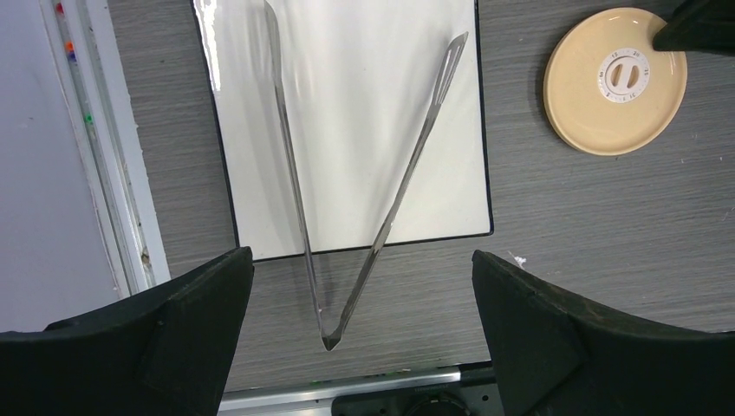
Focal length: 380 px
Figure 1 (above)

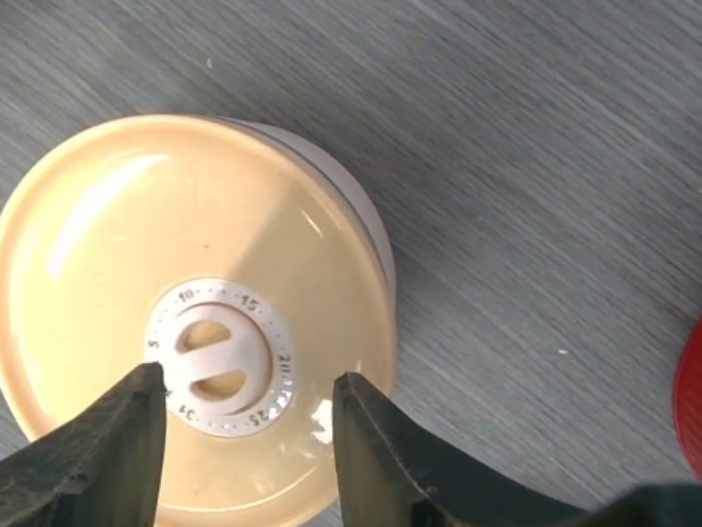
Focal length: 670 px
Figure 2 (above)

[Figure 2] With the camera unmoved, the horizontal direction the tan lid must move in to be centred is right.
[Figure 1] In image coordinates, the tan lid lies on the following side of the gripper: right.
